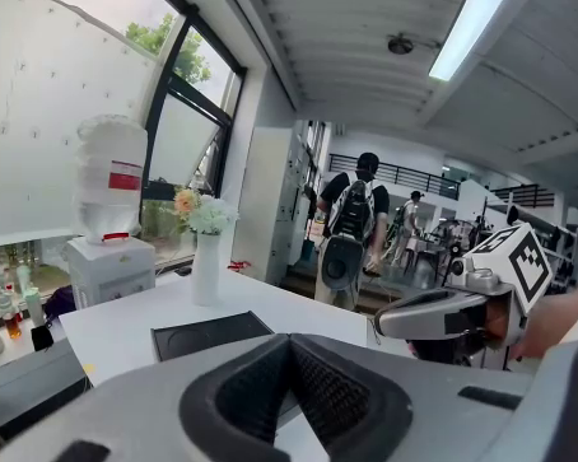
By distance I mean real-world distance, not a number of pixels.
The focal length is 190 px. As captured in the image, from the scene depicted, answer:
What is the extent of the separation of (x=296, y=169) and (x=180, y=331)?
2026mm

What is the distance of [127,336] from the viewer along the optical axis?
0.34m

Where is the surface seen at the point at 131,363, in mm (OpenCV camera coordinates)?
(-324, 271, 276)

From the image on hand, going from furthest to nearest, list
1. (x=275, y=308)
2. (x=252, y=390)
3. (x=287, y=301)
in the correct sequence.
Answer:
(x=287, y=301)
(x=275, y=308)
(x=252, y=390)

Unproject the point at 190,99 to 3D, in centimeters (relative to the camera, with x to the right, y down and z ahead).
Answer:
(-82.6, -112.0, 134.8)

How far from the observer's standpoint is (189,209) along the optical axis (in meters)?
0.46

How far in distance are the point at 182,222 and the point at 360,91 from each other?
9.879 ft

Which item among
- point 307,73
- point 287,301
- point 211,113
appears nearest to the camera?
point 287,301

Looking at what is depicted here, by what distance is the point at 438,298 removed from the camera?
0.592 feet

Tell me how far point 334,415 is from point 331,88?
328.4 cm

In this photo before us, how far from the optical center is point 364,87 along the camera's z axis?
2210 millimetres

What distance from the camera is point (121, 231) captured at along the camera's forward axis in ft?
2.04

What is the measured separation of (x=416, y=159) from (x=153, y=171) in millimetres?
5203

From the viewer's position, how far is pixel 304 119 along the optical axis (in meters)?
2.99

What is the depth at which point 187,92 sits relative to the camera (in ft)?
4.22

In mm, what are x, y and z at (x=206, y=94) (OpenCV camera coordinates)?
(-830, -1405, 1654)

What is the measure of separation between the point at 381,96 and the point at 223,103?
7.027 ft

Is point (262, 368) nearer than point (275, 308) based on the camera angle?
Yes

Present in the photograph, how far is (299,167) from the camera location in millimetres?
2258

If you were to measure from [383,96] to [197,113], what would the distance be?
8.061 ft

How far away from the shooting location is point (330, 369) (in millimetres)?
68

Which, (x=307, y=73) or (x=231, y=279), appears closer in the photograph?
(x=231, y=279)
